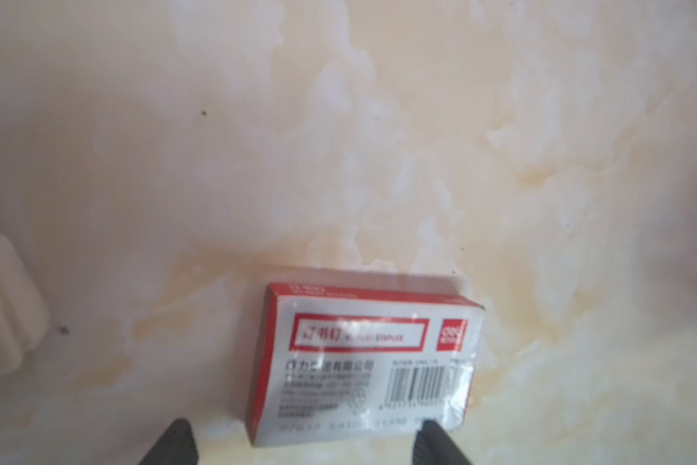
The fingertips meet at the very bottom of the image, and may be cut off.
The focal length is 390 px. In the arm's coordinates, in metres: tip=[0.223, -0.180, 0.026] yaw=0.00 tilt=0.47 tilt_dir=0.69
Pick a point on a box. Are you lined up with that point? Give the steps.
Box: pixel (364, 367)
Going straight down, the gripper lands at: (285, 419)
Gap right in the image ~ 0.023 m
Gap up in the image ~ 0.010 m
Image right, in the arm's axes = (cos(yaw), sin(yaw)) = (cos(0.00), sin(0.00)) = (1.000, 0.000)
Image up, in the arm's axes = (-sin(yaw), cos(yaw)) = (0.000, 1.000)
Move = gap right * image right + gap up * image up = 0.023 * (1.000, 0.000) + 0.010 * (0.000, 1.000) = (0.023, 0.010) m
Target = tip + move = (0.223, -0.180) + (0.023, 0.010) = (0.246, -0.170) m
Distance to move = sqrt(0.023**2 + 0.010**2) = 0.025 m
Lined up (within 0.02 m)? 0.025 >= 0.02, so no
